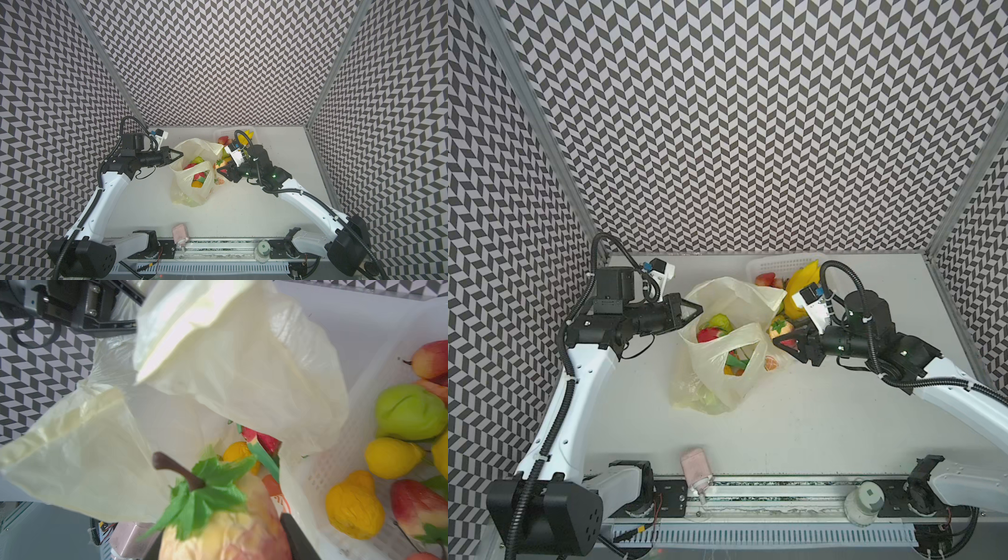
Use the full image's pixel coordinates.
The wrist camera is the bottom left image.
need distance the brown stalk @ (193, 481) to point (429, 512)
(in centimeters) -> 29.3 centimeters.
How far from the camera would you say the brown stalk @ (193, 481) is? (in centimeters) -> 7.2 centimeters.
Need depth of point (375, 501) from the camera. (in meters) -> 0.241 meters.
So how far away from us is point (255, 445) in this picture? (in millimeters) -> 340 millimeters.
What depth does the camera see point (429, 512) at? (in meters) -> 0.227 meters.
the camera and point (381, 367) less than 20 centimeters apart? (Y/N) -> N.
